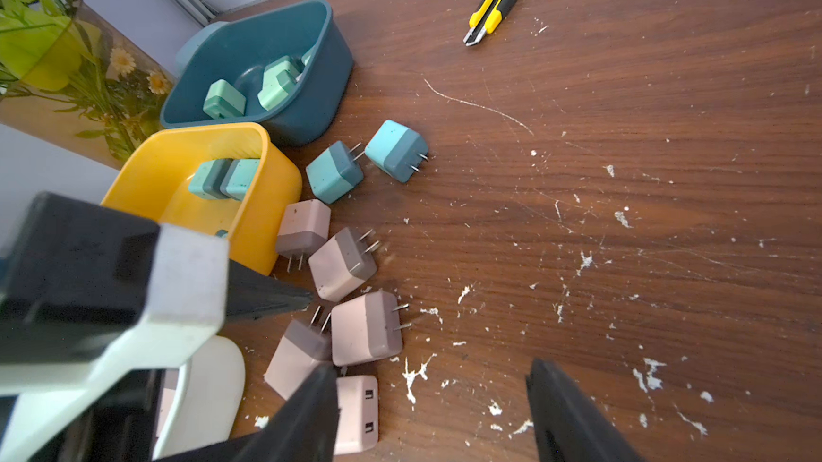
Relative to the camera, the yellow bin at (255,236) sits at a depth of twenty-nine centimetres.
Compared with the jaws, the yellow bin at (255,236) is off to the left.
